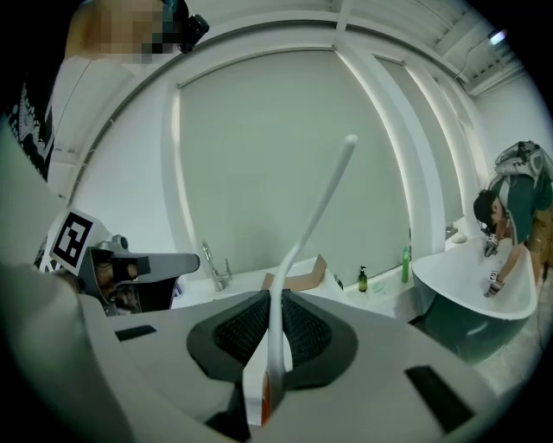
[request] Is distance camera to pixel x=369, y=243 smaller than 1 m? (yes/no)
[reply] yes
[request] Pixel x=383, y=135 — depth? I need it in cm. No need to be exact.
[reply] 68
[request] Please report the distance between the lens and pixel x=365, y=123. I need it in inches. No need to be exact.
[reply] 27
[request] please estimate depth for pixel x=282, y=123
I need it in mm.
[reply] 728
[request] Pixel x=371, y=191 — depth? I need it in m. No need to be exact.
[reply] 0.73
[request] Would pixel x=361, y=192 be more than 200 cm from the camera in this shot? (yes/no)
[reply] no
